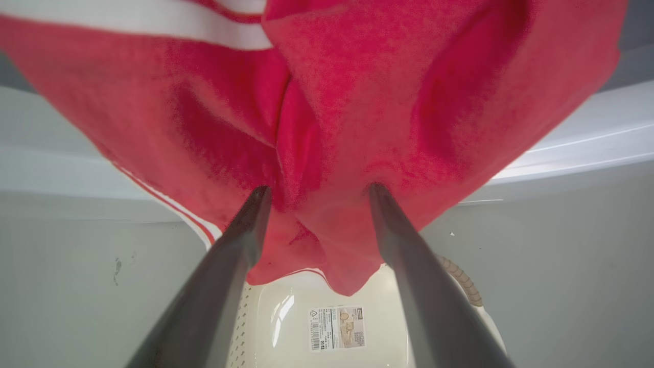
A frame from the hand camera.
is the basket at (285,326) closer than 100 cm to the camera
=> yes
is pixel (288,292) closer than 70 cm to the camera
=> yes
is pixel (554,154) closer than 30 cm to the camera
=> yes
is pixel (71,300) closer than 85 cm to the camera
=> yes
